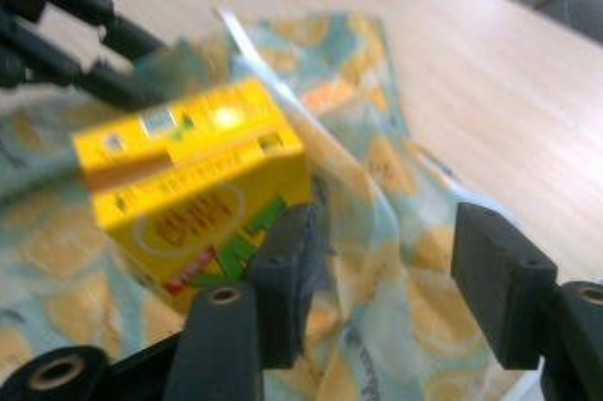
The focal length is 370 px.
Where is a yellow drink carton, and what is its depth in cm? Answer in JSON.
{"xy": [189, 208], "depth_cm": 12.1}
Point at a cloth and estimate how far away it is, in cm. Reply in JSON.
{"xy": [329, 47], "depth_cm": 26.1}
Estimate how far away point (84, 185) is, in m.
0.23
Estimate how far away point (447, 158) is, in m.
0.26
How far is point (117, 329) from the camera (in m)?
0.18
